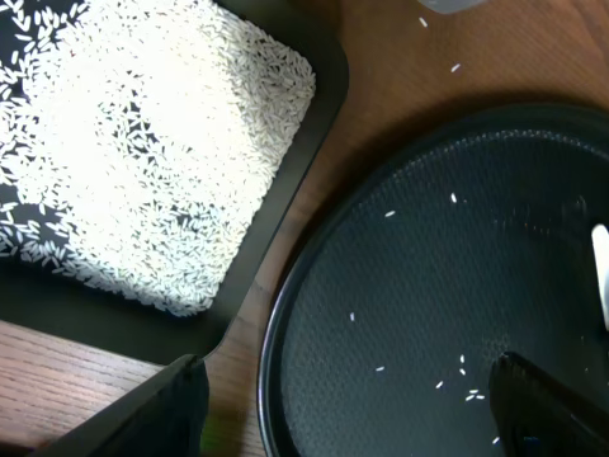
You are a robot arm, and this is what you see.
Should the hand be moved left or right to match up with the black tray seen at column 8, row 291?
left
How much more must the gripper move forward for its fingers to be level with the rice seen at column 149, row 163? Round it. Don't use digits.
five inches
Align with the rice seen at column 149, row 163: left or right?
left
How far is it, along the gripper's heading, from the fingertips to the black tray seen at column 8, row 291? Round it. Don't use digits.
four inches
